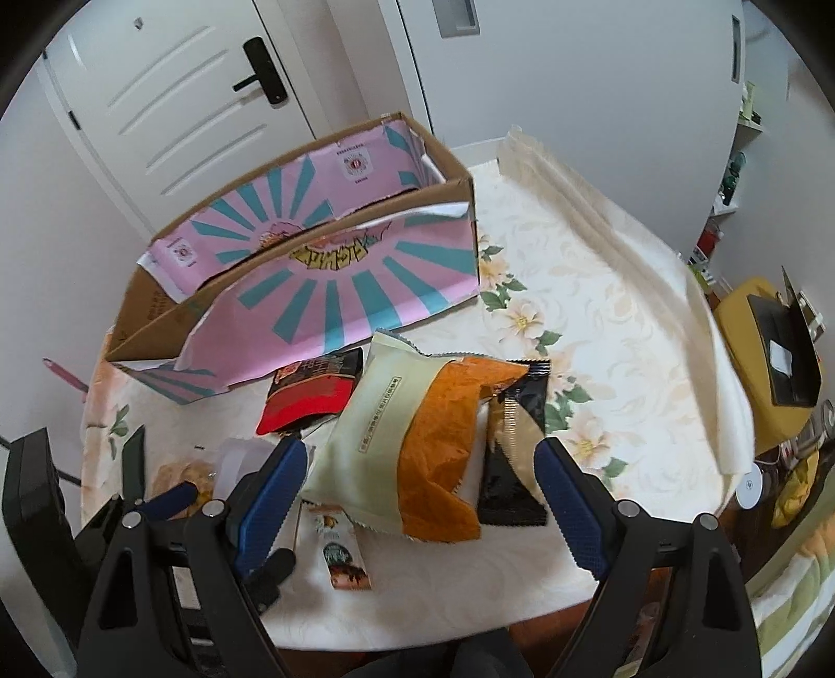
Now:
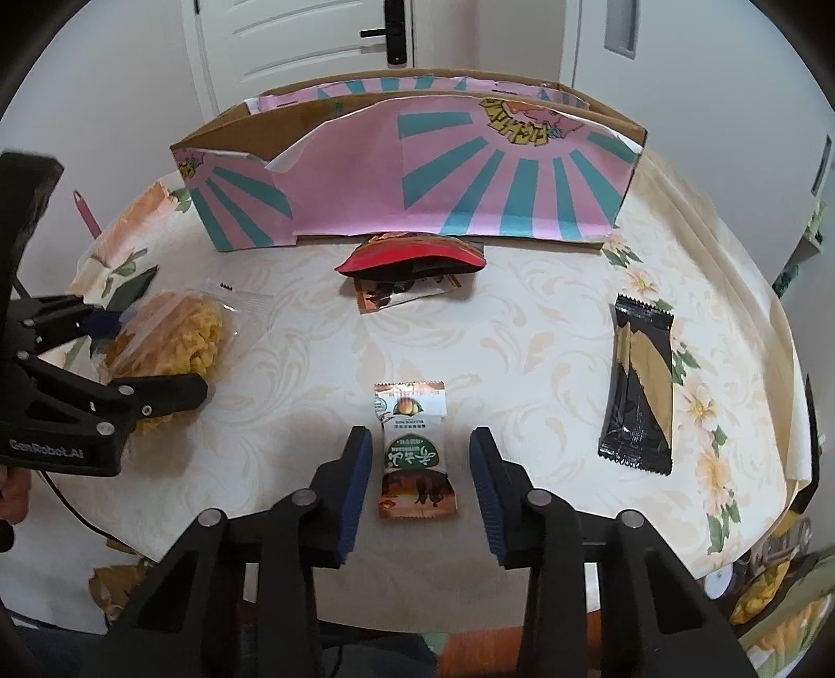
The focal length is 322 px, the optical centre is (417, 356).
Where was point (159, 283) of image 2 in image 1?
[151, 439]
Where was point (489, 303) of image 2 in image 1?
hidden
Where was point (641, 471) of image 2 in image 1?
[517, 528]
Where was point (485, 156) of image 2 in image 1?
[321, 289]
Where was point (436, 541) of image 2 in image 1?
[369, 597]
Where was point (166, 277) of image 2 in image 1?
[152, 432]
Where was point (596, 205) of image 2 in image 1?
[448, 270]
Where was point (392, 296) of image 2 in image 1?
[302, 431]
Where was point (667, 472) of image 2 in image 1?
[542, 523]
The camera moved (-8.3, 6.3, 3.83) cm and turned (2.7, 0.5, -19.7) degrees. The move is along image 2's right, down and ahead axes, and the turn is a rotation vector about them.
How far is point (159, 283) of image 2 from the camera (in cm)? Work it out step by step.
Same point in image 1: (151, 439)
Lens distortion: too large to triangulate
Estimated depth: about 20.2 cm
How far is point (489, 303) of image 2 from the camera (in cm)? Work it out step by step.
Same point in image 1: hidden, so can't triangulate
Estimated depth: about 17.0 cm
